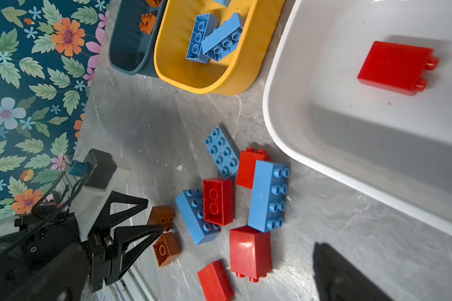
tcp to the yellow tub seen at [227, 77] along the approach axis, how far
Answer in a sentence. Looking down the gripper's axis, the fingertips are behind the yellow tub seen at [227, 77] by 17.5 cm.
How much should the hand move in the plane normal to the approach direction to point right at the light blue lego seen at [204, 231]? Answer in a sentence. The sideways and vertical offset from the gripper's axis to the light blue lego seen at [204, 231] is 1.3 cm right and 14.6 cm down.
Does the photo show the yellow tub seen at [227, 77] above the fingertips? Yes.
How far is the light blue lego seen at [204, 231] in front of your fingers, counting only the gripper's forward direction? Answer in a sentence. Ignoring sideways offset, the light blue lego seen at [204, 231] is ahead of the fingertips along the gripper's axis by 13.6 cm.
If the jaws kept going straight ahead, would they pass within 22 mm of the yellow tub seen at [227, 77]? no
